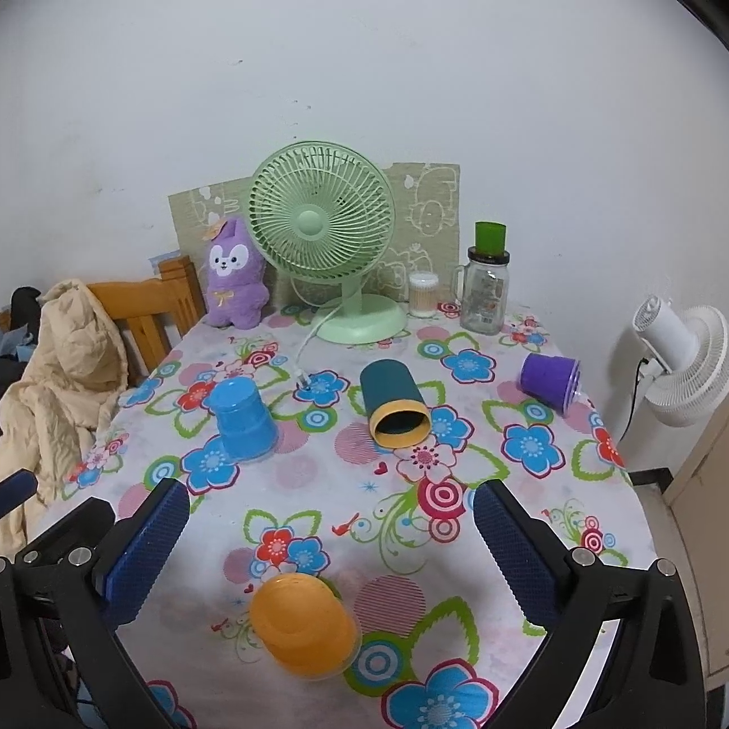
If the image is read out row by row starting from the top, is the purple cup near column 549, row 375 reached before the green lid?
no

If this image were displayed mirrored, would the green lid show up on the left or right half?
left

If the green lid were moved slightly leftward in the frame, would it get farther from the green desk fan in the image?
no

In this photo, which edge of the purple cup near column 549, row 375 faces toward the purple plush toy: right or left?
left

Applying a synthetic depth-of-field filter focused right near the lens, which would lose less detail, the orange cup near column 301, row 626 or the green lid?
the orange cup

Would an on-camera flash light the orange cup near column 301, row 626 more strongly than the green desk fan?
yes

